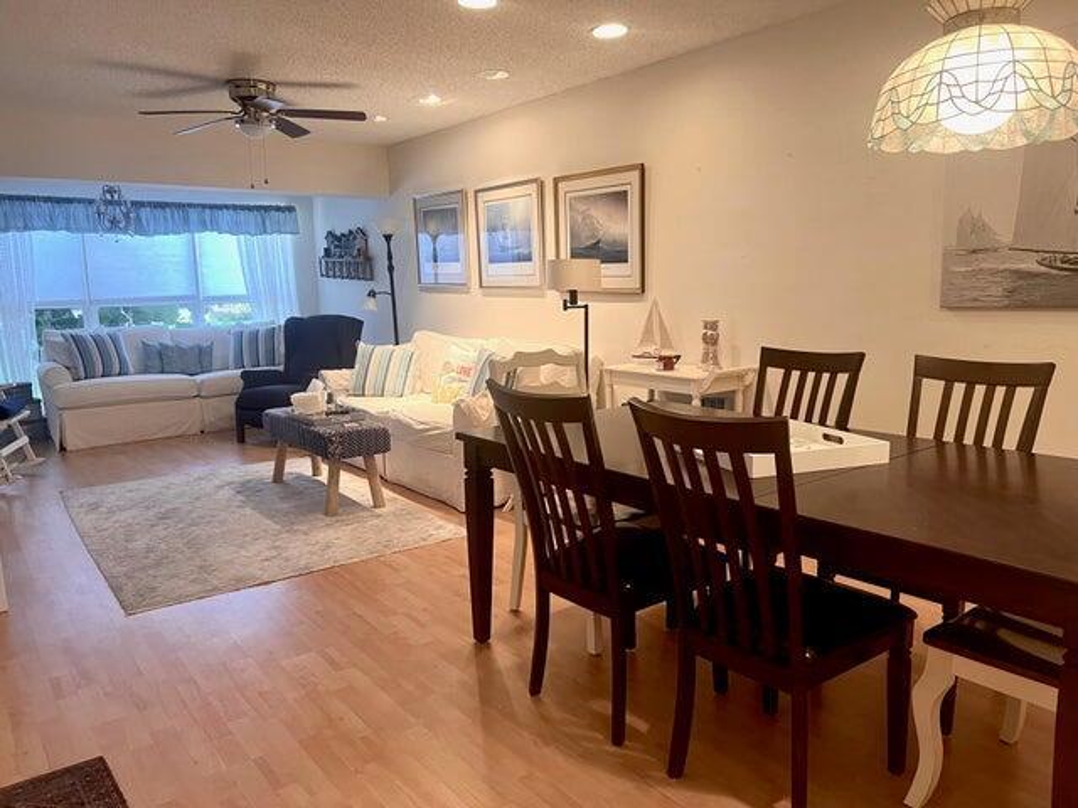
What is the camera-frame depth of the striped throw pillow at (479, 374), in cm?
505.3
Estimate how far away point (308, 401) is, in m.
4.785
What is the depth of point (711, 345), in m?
4.215
